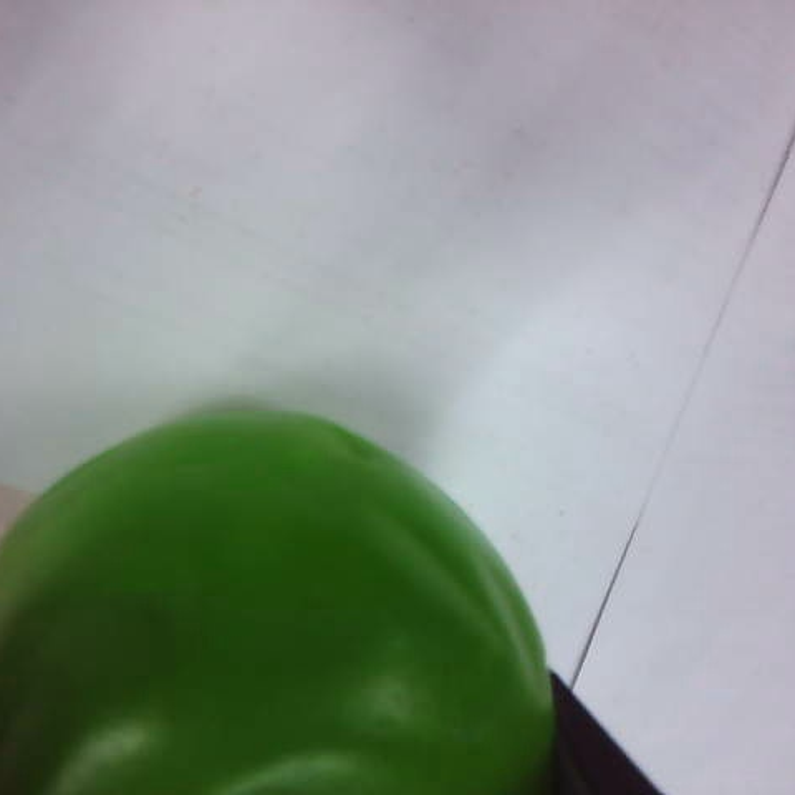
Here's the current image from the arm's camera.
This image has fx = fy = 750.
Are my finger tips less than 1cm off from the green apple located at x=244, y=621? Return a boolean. False
